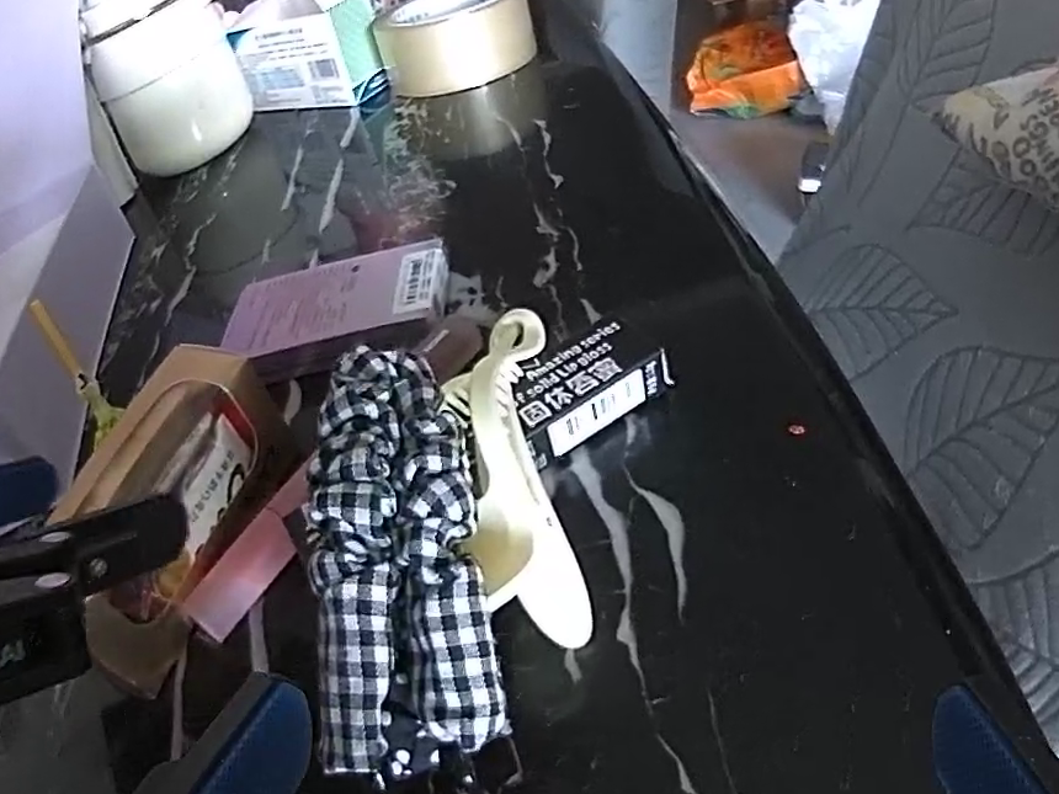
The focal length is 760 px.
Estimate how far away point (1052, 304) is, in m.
0.304
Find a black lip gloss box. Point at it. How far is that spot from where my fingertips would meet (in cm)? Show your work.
Where the fingertips would meet: at (628, 665), depth ~ 12.9 cm
Black lip gloss box: at (613, 368), depth ~ 21.5 cm
Ahead = object depth - fingertip depth = 21.5 - 12.9 = 8.6 cm
Right of the fingertips ~ -0.4 cm
Down from the fingertips ~ -6.2 cm
Distance = sqrt(ahead**2 + right**2 + down**2) = sqrt(8.6**2 + (-0.4)**2 + (-6.2)**2) = 10.6 cm
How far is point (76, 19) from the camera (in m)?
0.330
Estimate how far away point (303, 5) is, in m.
0.411
